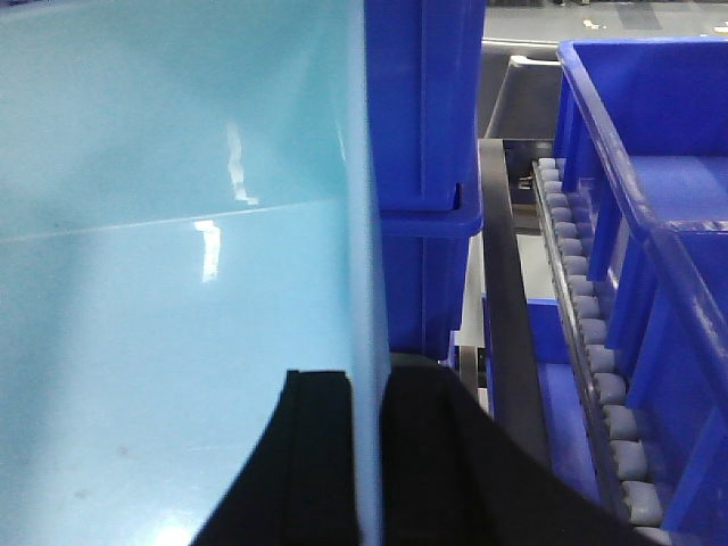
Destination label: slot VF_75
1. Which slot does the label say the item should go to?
Slot VF_75
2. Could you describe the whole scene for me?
A smooth, glossy light blue object takes up most of the left side, very close to the camera, with black gripper fingers at the bottom edge. Behind it are deep blue plastic bins, including one on the right beside a metal rail lined with pale rollers. Dark and silver metal parts show between the bins.
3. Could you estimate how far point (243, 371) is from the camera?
22.1 cm
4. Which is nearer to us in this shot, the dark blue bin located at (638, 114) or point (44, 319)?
Point (44, 319)
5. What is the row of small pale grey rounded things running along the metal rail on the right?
They look like small rollers lined up along a metal track.
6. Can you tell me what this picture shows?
A shiny light blue surface fills the left side, with dark gripper fingers at the bottom and deep blue plastic bins and a roller track behind.
